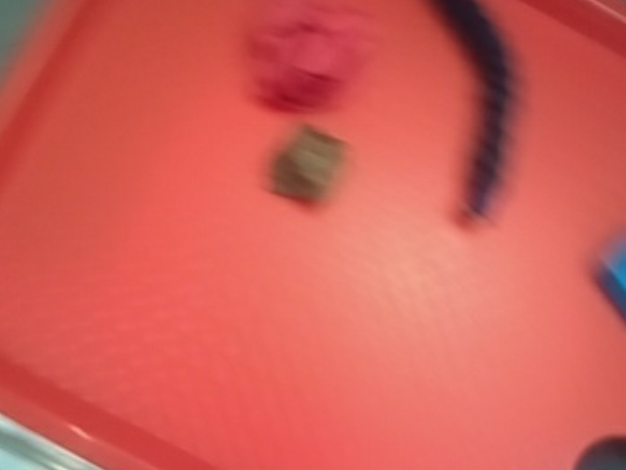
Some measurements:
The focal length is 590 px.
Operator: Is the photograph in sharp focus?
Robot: No, the photograph is noticeably blurred.
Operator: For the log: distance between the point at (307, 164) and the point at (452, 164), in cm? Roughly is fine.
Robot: ~7 cm
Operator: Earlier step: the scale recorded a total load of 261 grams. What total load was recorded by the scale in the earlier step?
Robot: 261 grams
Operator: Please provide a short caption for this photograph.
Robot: Blurry view of objects on a red tray
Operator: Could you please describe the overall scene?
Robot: The image is a blurred view of a red tray holding several items. A crumpled pinkish-red object, a small olive-brown lump and a long, dark, curved object rest on it. Part of a blue object is visible at the right edge, and something dark appears in the lower right corner.
